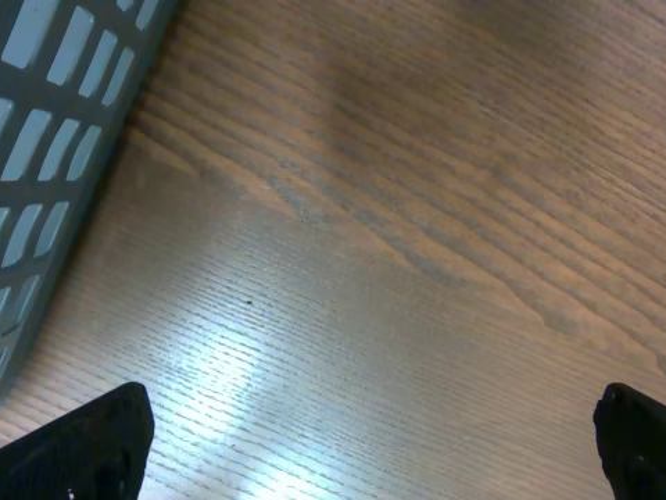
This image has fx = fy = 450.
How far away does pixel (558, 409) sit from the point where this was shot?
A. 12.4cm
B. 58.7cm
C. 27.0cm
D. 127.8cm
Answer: C
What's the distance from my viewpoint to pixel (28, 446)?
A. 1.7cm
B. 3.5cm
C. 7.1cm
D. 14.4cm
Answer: C
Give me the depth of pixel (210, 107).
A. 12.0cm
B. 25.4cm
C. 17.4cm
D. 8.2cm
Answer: B
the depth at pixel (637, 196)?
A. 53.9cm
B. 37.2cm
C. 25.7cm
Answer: C
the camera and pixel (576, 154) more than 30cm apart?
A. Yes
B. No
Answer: B
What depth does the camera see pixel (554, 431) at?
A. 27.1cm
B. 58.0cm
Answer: A
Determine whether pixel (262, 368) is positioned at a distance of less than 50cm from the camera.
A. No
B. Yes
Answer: B
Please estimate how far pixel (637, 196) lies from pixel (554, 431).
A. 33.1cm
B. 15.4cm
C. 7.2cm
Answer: B
